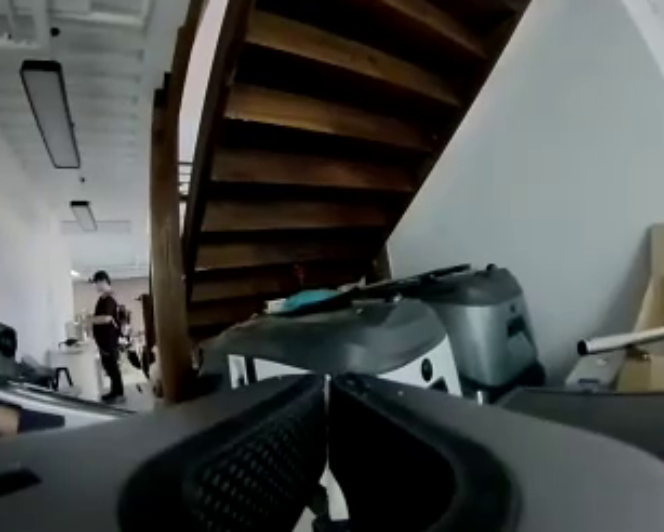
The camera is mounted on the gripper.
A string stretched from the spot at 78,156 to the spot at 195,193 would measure 1.38 metres.
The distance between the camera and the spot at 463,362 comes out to 1.12 metres.
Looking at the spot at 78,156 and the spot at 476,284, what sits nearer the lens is the spot at 476,284.
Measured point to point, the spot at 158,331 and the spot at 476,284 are 1.43 metres apart.
